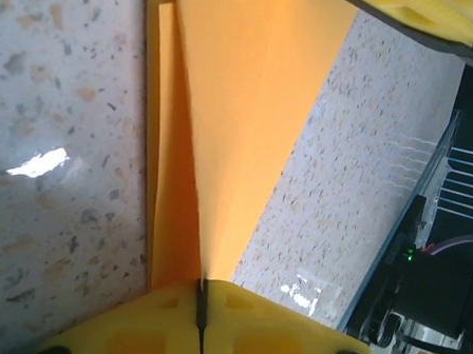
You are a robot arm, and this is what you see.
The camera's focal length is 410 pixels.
The depth of the paper plane at (218,91) is nine centimetres.
Aligning the claw with the paper plane at (218,91) in the gripper frame takes zero centimetres to the right and five centimetres up.
